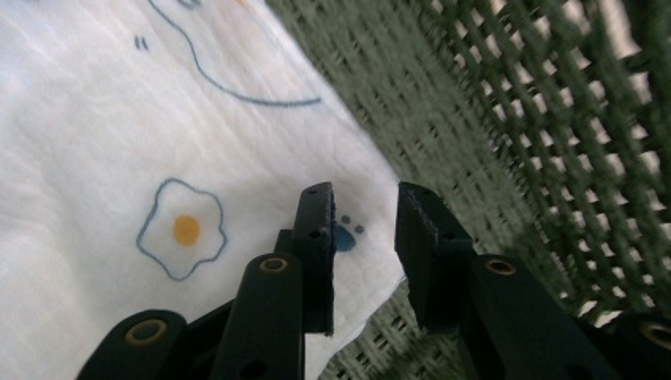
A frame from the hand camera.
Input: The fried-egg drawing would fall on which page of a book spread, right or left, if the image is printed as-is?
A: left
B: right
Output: A
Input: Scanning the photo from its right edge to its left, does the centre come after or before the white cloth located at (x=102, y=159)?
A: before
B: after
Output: A
